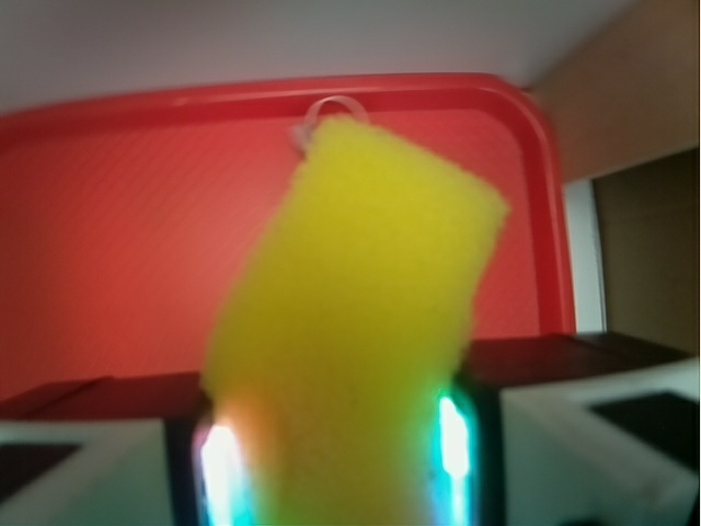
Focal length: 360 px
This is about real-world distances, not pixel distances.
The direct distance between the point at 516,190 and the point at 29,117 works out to 33.5 cm.
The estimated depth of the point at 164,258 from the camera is 23.3 cm.
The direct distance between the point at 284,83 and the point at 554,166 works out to 18.6 cm.
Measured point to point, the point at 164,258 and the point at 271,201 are 7.9 cm apart.
